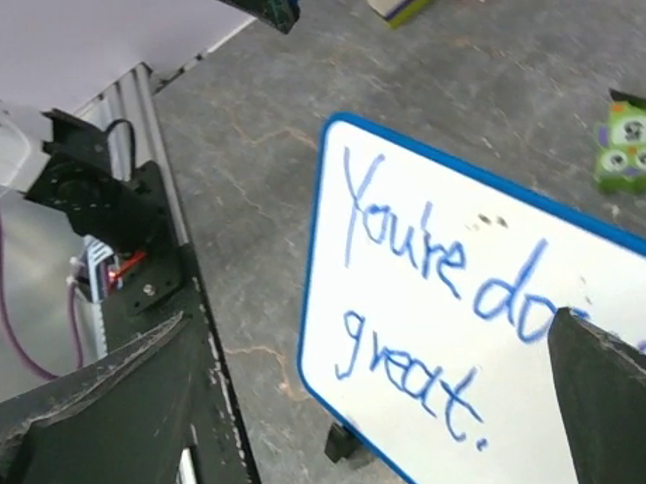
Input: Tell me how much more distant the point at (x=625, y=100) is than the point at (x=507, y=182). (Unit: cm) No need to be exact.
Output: Around 15 cm, I think.
